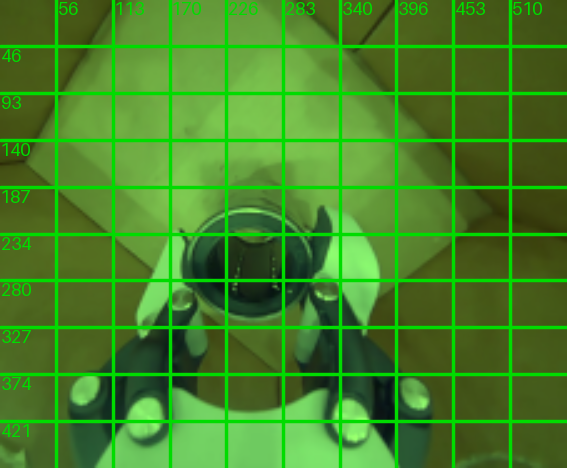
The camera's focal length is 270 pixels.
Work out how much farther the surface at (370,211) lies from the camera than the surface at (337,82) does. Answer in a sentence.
How much farther the surface at (370,211) is than the surface at (337,82) from the camera: 2.6 cm.
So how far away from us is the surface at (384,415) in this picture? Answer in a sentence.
The z-distance from the camera to the surface at (384,415) is 7.3 cm.
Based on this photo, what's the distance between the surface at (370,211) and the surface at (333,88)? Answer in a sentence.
Between the surface at (370,211) and the surface at (333,88), the distance is 8.8 cm.
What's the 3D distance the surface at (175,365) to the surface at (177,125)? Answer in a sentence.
The surface at (177,125) lies at a distance from the surface at (175,365) of about 16.7 cm.
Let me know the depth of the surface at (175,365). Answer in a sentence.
From the lens, the surface at (175,365) is about 7.3 cm away.
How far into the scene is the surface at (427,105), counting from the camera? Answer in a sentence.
The camera is separated from the surface at (427,105) by 15.8 cm.
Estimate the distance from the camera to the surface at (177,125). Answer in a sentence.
Looking through the camera, the surface at (177,125) is about 18.6 cm away.
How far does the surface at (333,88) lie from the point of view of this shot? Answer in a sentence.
The distance between the lens and the surface at (333,88) is 17.7 cm.
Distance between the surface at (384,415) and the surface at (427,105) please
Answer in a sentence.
The surface at (384,415) and the surface at (427,105) are 15.9 cm apart.
